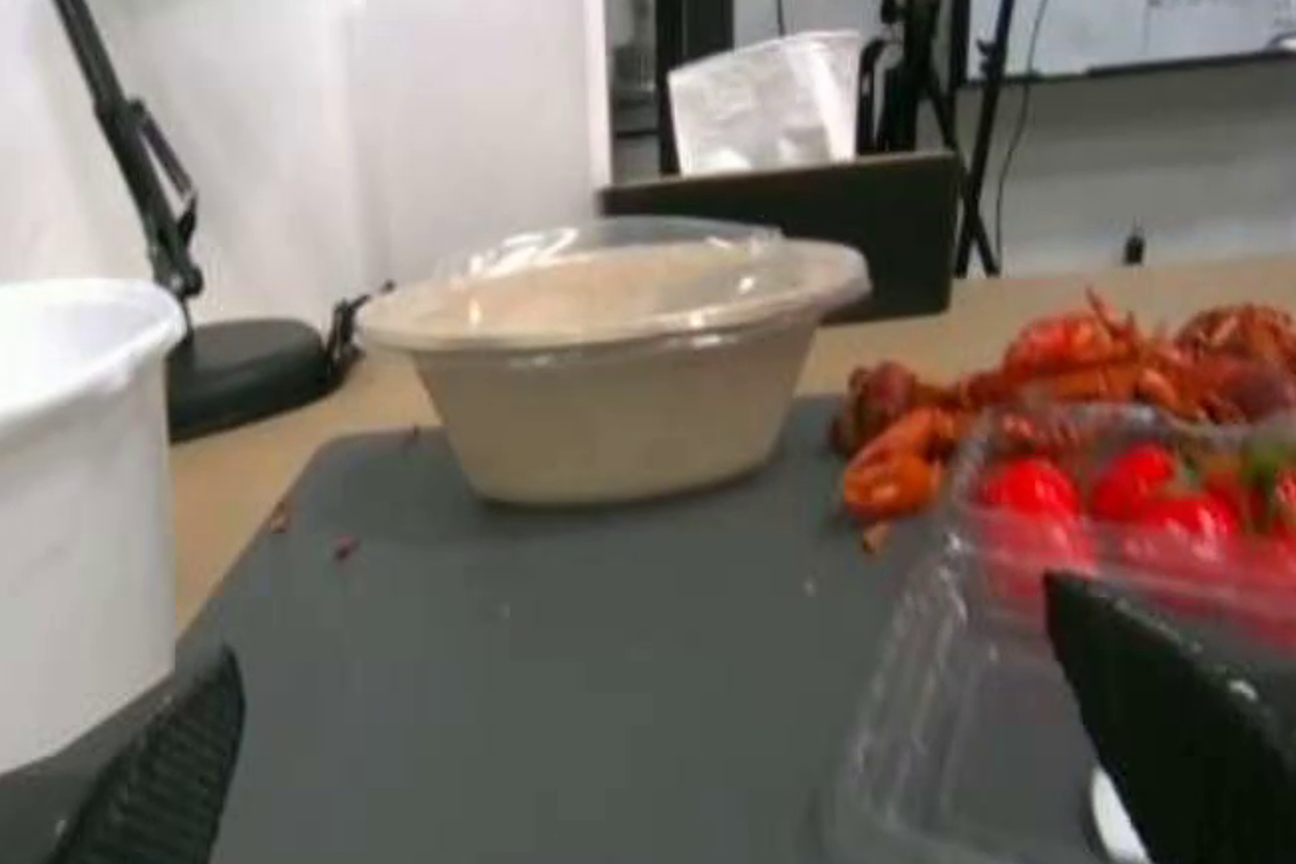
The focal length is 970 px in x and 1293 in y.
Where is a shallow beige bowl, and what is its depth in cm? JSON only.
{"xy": [618, 371], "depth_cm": 34.7}
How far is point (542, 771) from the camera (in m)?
0.245
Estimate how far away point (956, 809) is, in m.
0.212
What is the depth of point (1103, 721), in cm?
10.8
